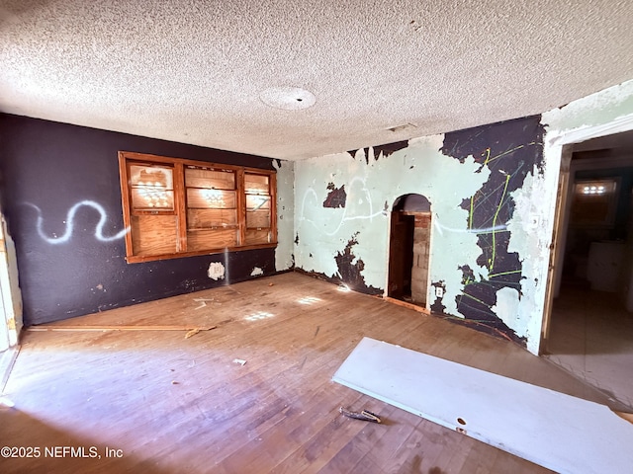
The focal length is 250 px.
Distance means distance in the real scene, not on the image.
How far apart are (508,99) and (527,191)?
0.97 meters

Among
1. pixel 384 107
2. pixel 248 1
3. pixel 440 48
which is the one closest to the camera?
pixel 248 1

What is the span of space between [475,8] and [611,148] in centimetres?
442

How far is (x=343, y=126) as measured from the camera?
9.79 ft

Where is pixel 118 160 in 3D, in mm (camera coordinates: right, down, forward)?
(-2670, -1032, 3338)

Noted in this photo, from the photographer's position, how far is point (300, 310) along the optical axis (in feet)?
11.4

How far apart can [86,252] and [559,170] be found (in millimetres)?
5395

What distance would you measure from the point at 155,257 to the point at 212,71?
9.80ft

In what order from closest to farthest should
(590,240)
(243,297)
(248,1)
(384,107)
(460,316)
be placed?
1. (248,1)
2. (384,107)
3. (460,316)
4. (243,297)
5. (590,240)

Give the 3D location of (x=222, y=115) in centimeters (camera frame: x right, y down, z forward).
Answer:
(-100, -129, 261)

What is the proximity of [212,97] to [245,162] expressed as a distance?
7.95ft

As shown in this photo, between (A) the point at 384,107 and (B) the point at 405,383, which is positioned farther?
(A) the point at 384,107

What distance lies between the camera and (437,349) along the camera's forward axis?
101 inches

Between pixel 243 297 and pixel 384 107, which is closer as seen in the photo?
pixel 384 107

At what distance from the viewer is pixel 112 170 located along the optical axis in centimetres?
331

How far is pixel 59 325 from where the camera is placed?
2.94 m

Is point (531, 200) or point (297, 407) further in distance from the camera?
point (531, 200)

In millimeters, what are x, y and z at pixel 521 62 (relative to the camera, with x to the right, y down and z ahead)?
(1333, -1134, 1610)

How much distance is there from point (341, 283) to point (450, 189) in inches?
95.7

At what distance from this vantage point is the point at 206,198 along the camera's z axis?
13.7ft

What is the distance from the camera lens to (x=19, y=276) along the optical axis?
2.85m

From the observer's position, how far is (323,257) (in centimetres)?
493

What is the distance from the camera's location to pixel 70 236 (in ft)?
10.2
